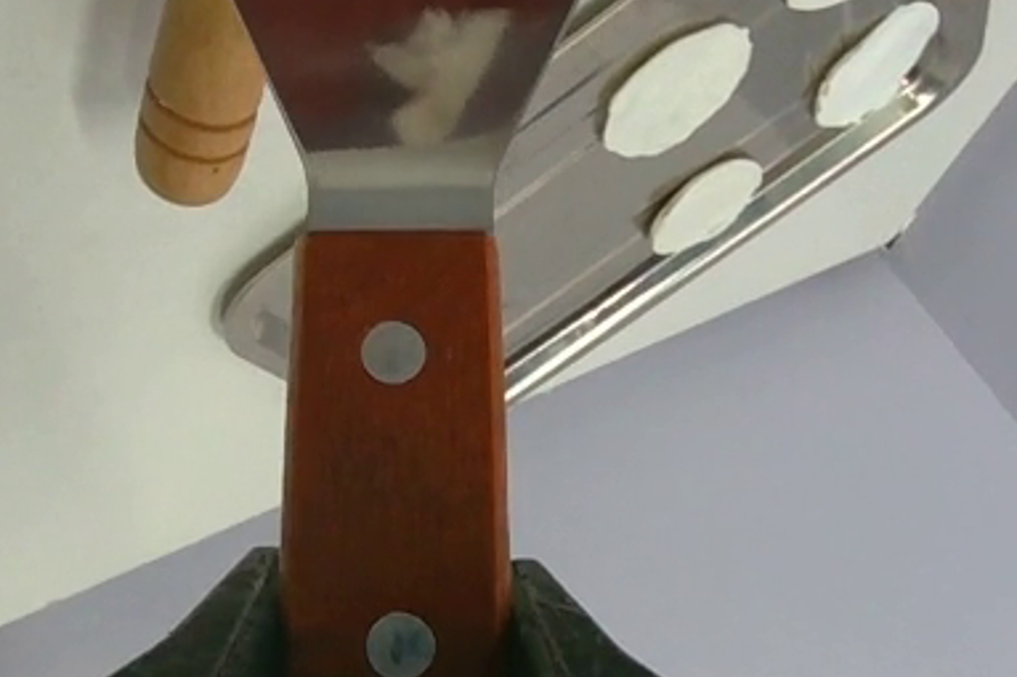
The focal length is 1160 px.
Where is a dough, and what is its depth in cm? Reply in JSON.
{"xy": [667, 96], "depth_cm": 47.1}
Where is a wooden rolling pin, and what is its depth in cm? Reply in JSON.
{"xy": [208, 75], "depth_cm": 27.4}
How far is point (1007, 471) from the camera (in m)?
0.76
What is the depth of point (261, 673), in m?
0.11
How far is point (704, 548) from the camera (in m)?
0.70
